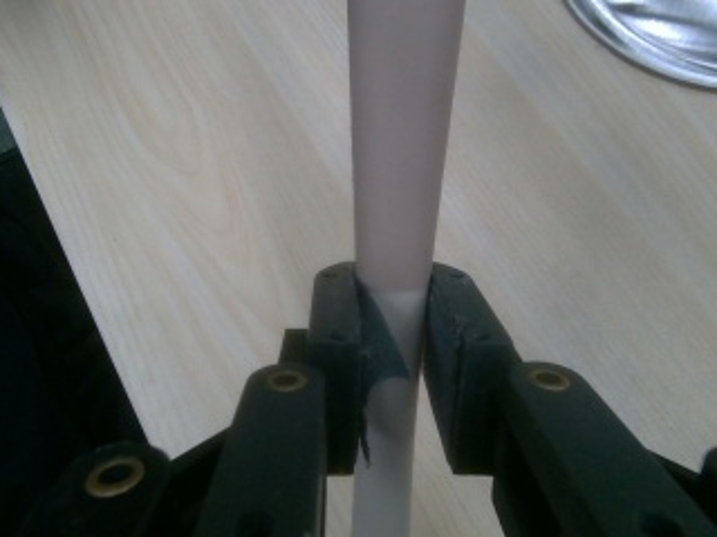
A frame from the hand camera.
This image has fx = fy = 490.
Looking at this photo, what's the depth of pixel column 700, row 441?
6.3 in

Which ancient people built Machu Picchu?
The Inca built Machu Picchu.

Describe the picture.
A dark two-fingered gripper holds a long pale rod above a light wood-grain surface, with part of a shiny silver object at the top right.

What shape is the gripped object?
It is long, straight and rod-like.

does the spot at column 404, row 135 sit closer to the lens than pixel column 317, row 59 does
Yes

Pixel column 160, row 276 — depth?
7.5 in

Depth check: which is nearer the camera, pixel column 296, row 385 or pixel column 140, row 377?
Pixel column 296, row 385

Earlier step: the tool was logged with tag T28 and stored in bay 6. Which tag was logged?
The logged tag was T28.

